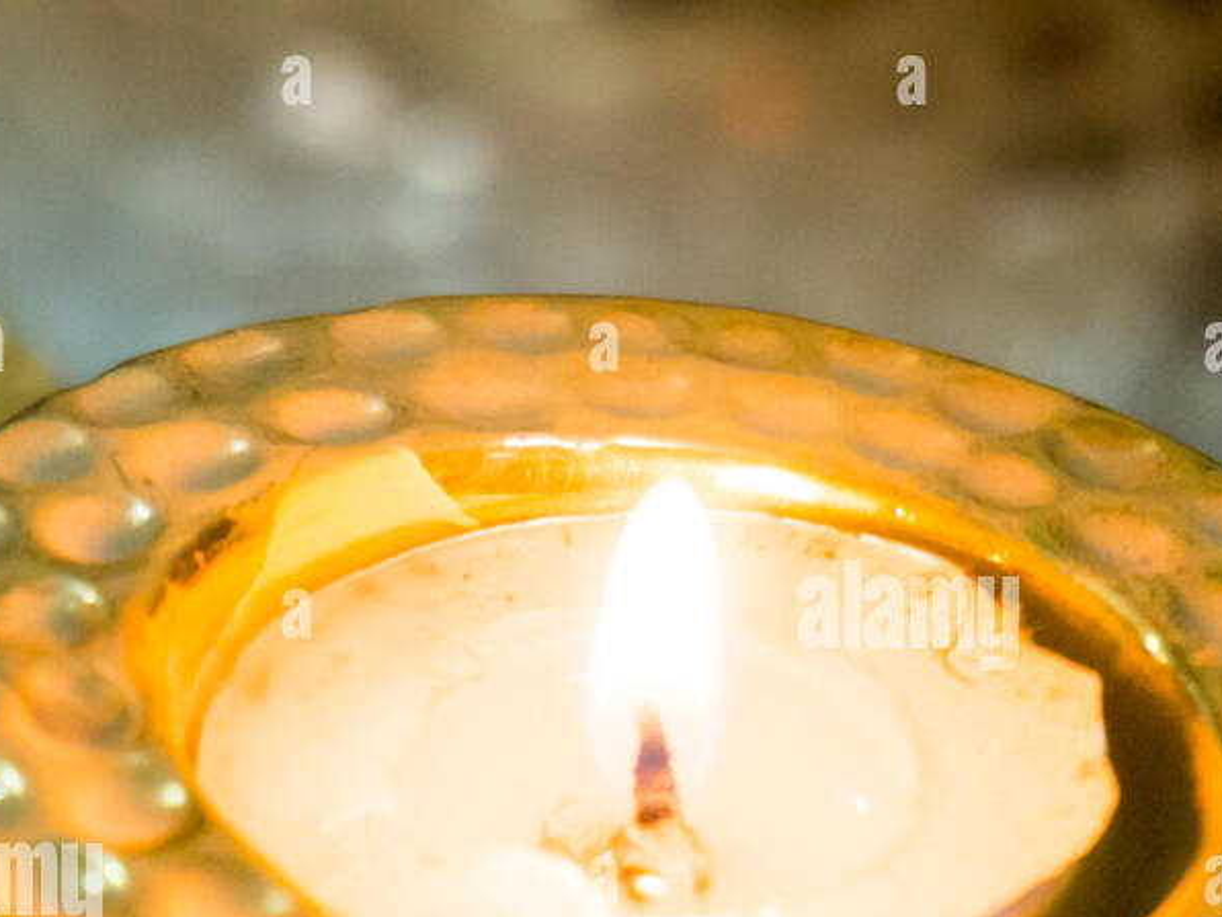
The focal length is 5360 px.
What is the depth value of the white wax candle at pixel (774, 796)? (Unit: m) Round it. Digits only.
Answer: 0.23
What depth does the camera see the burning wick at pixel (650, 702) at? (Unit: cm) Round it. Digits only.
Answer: 22
